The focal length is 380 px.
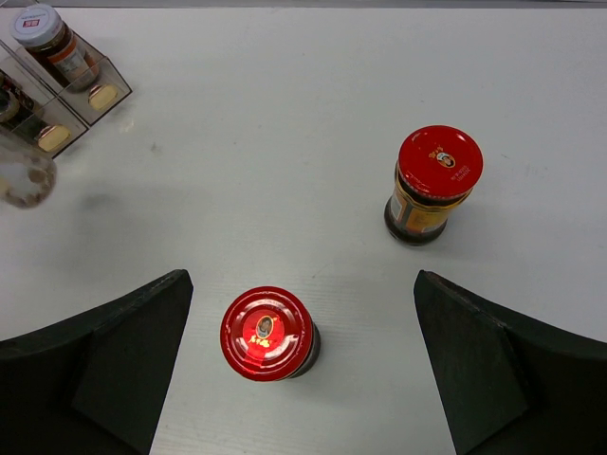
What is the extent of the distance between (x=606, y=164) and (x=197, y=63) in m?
0.535

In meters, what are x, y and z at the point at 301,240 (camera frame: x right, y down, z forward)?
(0.001, 0.016, 0.424)

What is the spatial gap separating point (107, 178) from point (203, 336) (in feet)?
0.809

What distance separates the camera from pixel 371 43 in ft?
1.698

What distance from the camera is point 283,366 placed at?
0.251 meters

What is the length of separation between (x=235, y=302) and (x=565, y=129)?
1.432 ft

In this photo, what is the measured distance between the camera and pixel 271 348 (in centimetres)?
25.5

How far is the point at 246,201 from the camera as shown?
448 millimetres

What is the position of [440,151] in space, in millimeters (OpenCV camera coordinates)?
(112, -60, 296)

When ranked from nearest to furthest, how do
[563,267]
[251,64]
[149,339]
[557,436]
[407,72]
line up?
[557,436] < [149,339] < [563,267] < [407,72] < [251,64]

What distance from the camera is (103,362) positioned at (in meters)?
0.087

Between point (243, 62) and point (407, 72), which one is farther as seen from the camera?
point (243, 62)

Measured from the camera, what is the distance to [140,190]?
0.469 m

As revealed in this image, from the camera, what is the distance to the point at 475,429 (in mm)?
95

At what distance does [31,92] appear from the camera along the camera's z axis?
1.778 ft

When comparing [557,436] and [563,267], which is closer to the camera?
[557,436]

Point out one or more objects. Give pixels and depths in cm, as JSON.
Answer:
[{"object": "white-lidded jar", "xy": [43, 30], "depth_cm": 45.2}, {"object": "red-lidded jar", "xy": [266, 334], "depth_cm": 25.9}]

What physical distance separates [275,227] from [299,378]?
0.164m
